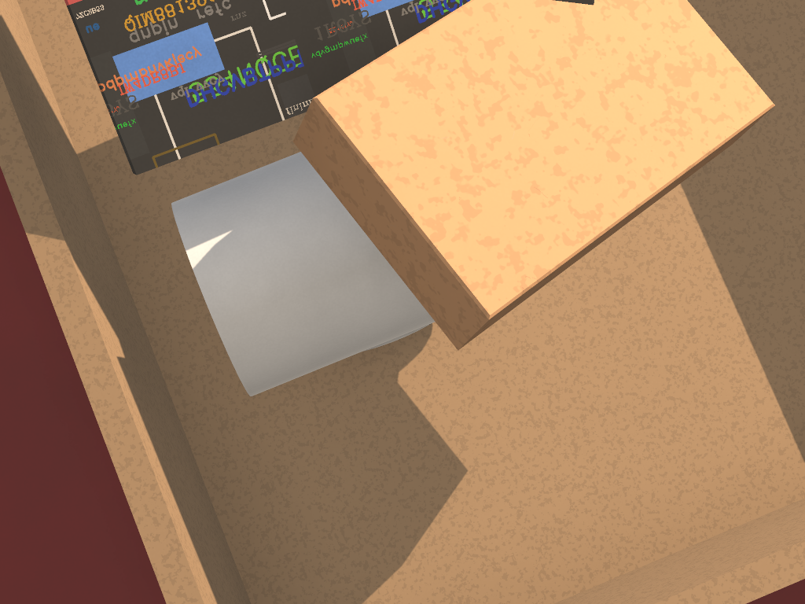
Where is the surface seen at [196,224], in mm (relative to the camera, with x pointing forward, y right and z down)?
(472, -67, -25)

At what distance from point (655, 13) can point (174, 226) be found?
0.21 m

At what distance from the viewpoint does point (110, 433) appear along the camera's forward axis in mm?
443

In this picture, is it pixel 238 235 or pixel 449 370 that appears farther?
pixel 449 370

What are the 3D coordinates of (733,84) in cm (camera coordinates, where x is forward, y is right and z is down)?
(46.5, 10.6, -7.0)

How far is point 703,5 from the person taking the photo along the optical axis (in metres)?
0.58

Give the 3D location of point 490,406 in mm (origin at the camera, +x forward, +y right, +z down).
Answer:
(562, 34, 40)

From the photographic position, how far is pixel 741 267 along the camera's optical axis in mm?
570

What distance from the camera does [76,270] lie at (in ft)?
1.48

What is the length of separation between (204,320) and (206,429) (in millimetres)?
42

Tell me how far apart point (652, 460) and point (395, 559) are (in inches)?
4.16

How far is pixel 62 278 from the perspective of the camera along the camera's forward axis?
1.474ft

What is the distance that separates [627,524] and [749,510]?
1.86 inches

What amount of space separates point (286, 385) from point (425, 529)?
0.252 ft

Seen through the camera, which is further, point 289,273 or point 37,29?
point 37,29

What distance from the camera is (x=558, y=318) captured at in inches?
22.32

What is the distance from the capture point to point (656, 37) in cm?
46.4

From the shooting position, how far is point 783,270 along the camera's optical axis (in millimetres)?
570

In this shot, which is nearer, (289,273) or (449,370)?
(289,273)

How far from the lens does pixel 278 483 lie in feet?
1.83

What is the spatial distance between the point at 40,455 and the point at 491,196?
0.23 m
